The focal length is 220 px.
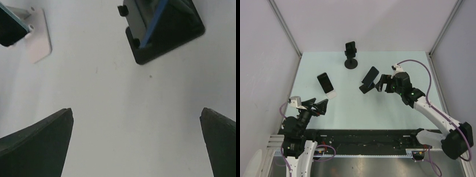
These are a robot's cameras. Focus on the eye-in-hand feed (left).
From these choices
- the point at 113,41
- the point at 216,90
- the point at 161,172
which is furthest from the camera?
the point at 113,41

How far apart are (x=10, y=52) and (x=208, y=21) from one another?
0.440 metres

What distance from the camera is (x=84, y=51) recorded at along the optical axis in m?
0.417

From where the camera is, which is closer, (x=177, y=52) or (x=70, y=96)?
(x=177, y=52)

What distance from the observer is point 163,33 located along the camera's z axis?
32.8 centimetres

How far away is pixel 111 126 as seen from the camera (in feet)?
1.220

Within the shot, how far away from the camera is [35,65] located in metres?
0.485

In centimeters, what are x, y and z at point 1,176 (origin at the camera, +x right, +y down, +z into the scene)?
(-3.9, 3.0, 7.8)

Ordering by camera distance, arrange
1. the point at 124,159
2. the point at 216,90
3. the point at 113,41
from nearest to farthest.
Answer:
1. the point at 216,90
2. the point at 124,159
3. the point at 113,41

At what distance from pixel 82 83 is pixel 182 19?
8.14 inches

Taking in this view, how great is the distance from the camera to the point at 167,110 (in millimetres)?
323

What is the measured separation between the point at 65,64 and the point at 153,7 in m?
0.260

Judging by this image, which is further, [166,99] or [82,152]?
[82,152]

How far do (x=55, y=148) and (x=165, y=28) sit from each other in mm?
259

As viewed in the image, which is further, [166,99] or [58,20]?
[58,20]

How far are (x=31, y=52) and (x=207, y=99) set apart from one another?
374 mm

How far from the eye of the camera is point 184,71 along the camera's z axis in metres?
0.315

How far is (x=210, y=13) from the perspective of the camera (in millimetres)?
302

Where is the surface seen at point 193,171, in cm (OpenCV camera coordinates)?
(10.3, 11.3, 29.6)

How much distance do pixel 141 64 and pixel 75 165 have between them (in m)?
0.214

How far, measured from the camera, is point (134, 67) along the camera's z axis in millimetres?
359

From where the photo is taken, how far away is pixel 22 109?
0.494 m

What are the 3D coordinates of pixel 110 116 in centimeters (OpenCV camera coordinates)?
(-1.3, 4.7, 37.5)
